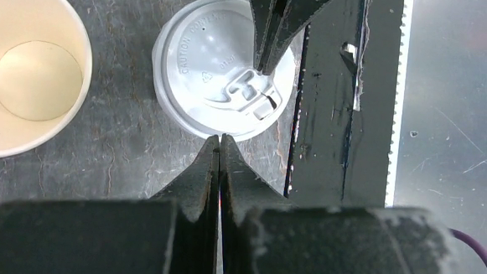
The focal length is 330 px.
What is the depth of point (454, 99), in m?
0.381
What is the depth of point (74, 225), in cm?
3.2
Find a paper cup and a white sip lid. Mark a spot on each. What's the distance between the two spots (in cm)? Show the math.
Paper cup: at (22, 54), depth ≈ 24.3 cm
White sip lid: at (210, 90), depth ≈ 18.9 cm
Gap across the image ≈ 14.6 cm
Depth gap = 24.3 - 18.9 = 5.4 cm
Straight-line distance = sqrt(gap across the image^2 + depth gap^2) = sqrt(14.6^2 + 5.4^2) = 15.6 cm
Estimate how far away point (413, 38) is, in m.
0.365
